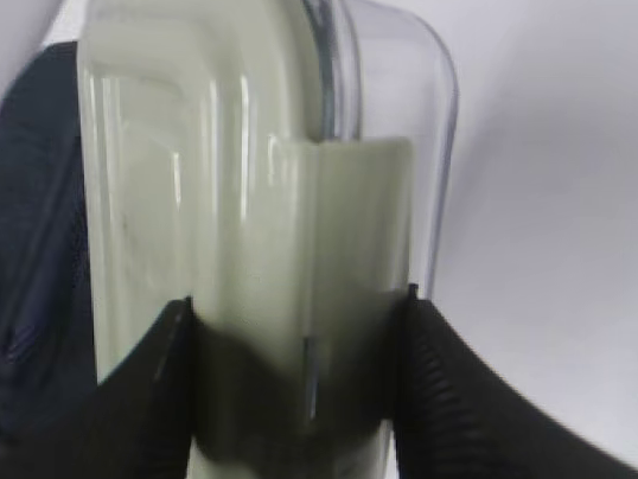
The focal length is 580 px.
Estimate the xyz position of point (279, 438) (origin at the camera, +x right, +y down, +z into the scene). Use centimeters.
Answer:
(-0.7, 3.5, 10.5)

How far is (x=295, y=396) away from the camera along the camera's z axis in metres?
0.102

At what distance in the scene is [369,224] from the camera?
0.100 metres

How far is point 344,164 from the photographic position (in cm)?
9.3

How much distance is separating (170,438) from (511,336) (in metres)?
0.261

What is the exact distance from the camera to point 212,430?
111 mm

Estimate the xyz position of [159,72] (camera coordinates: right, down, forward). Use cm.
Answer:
(-3.2, -3.4, 11.5)

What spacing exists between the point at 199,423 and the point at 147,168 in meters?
0.056

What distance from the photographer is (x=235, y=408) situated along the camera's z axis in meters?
0.106

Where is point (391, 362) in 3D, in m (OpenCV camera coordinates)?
(0.013, 0.022, 0.109)

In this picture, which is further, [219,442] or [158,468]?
[219,442]

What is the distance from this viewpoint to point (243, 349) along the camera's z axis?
103 millimetres

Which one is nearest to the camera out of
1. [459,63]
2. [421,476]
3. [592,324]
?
[421,476]

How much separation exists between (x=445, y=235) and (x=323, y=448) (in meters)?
0.258

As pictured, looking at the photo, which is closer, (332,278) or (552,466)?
(552,466)

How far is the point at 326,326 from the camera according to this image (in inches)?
3.93

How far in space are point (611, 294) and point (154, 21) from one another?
0.849 feet

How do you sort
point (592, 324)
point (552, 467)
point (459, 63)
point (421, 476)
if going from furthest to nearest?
point (459, 63) → point (592, 324) → point (421, 476) → point (552, 467)

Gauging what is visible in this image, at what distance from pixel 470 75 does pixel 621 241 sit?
0.143m

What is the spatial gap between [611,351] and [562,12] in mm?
202

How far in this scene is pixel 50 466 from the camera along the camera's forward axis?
0.211ft

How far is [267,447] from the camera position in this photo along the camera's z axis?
0.347ft

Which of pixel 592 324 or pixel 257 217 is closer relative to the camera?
pixel 257 217
